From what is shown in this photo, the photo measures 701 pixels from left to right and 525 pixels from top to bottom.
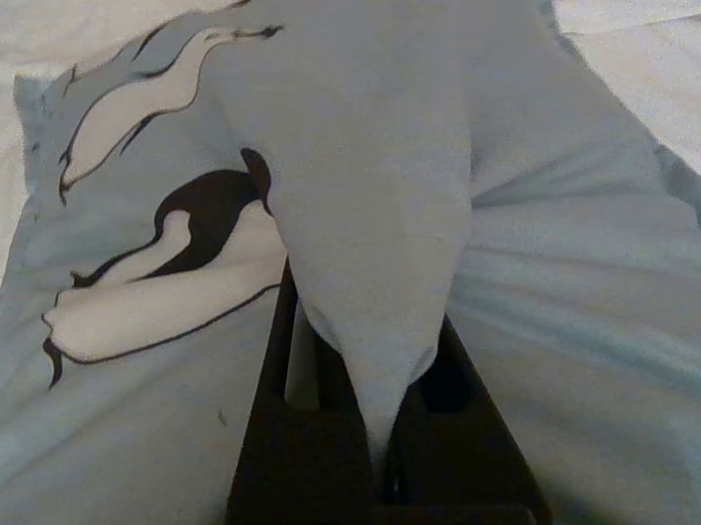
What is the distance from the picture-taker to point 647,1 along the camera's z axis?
66.1cm

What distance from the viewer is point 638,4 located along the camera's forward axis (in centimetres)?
66.2

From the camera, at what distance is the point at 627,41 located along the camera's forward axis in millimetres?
685

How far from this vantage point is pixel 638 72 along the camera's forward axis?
0.674 m

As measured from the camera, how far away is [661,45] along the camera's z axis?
0.689 meters
